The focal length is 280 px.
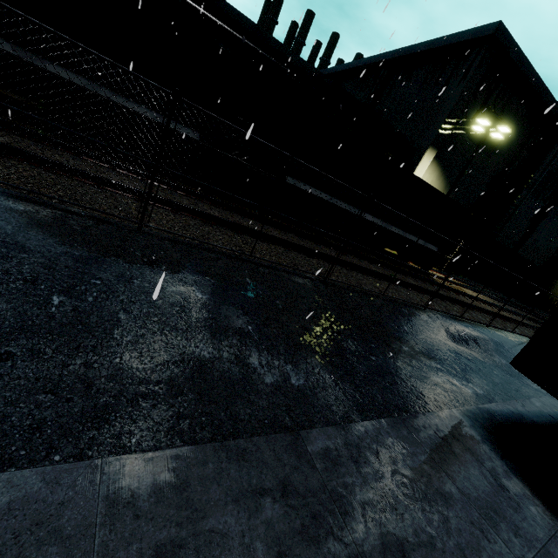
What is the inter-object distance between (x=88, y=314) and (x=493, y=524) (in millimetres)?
3995

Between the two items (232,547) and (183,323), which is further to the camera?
(183,323)

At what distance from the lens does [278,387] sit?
3309mm

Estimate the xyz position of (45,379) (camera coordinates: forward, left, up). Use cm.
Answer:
(224, 187, -81)

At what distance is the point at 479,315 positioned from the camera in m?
11.6

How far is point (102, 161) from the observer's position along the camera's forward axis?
679cm

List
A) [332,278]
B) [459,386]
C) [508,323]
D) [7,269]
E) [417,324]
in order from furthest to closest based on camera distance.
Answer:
[508,323] > [417,324] > [332,278] > [459,386] > [7,269]

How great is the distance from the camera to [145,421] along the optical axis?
2279mm

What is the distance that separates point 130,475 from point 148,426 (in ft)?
2.66

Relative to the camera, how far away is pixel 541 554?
86.1 inches

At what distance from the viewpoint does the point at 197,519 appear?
1.45m

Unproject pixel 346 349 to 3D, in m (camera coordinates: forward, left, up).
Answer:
(4.92, -1.19, -1.24)

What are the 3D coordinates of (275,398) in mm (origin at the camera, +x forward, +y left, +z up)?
(3129, 34, -1344)

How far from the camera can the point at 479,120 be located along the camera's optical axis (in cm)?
1783

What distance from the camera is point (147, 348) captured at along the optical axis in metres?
2.83

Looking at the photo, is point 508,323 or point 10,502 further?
point 508,323

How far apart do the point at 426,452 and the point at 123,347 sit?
3.10m

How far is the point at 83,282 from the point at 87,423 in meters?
1.53

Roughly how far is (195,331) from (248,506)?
1.96 m

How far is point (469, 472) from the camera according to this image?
2.68 meters

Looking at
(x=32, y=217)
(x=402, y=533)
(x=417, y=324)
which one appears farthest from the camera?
(x=417, y=324)

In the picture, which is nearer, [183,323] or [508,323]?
[183,323]

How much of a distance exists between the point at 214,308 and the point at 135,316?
0.95 metres
